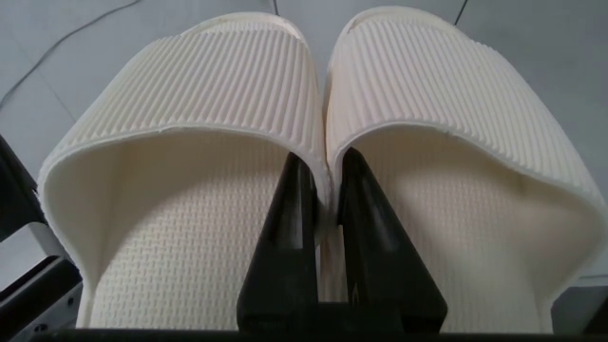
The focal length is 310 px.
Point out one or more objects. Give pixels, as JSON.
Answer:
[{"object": "white slippers", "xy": [190, 104]}]

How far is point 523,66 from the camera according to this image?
38.6 cm

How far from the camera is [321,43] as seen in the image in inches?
19.70

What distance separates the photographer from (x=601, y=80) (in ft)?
1.21

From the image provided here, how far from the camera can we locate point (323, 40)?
0.49 meters
